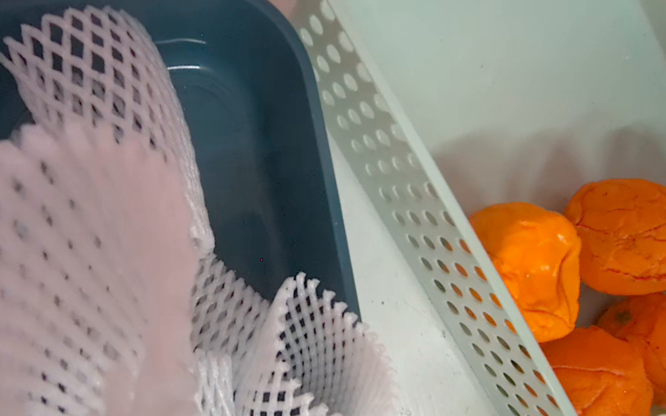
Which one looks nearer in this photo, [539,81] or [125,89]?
[125,89]

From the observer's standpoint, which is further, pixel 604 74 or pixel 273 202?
pixel 604 74

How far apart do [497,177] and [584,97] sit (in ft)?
0.274

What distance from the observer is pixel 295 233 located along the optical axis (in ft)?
0.784

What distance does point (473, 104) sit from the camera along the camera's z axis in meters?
0.313

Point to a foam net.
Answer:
(13, 370)

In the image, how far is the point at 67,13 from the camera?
16.2 centimetres

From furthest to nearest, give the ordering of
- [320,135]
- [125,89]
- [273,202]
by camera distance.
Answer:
[273,202] > [320,135] > [125,89]

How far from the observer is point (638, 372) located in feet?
0.907

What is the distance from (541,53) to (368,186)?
0.494ft

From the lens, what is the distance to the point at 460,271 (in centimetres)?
24.5

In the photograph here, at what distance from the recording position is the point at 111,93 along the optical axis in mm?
163

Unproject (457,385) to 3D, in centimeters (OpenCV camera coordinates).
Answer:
(7.5, 10.6, 30.4)

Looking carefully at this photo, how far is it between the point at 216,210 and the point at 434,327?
0.153m

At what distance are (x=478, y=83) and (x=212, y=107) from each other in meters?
0.170

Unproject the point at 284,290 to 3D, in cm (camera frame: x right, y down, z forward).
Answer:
(-2.1, 3.2, 18.5)

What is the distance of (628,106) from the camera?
1.184ft

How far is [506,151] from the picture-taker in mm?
321
